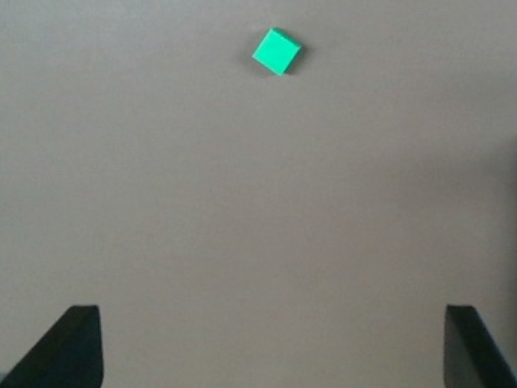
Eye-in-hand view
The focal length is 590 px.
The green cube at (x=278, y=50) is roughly 4cm across.
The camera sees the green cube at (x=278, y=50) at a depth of 57cm.
